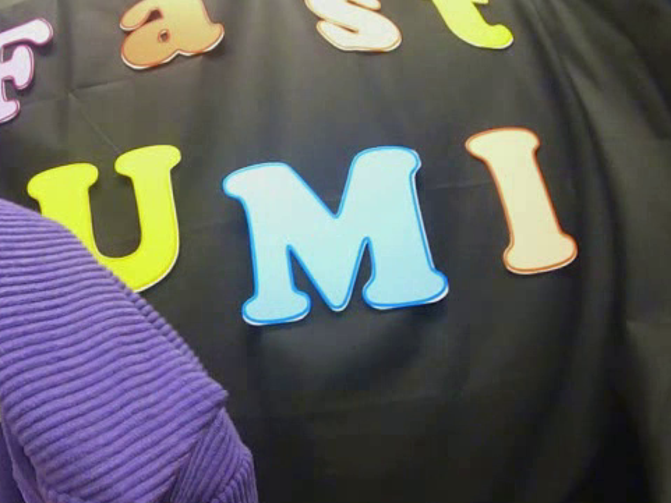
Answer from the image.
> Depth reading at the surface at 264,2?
Roughly 90.5 cm.
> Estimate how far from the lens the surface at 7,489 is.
11.1 cm.
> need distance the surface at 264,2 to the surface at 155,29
About 26.9 cm, straight-line.
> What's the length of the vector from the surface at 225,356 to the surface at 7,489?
approx 67.6 cm
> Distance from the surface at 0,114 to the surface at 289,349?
I get 90.0 cm.
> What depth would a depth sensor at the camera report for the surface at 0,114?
Roughly 80.6 cm from the viewpoint.
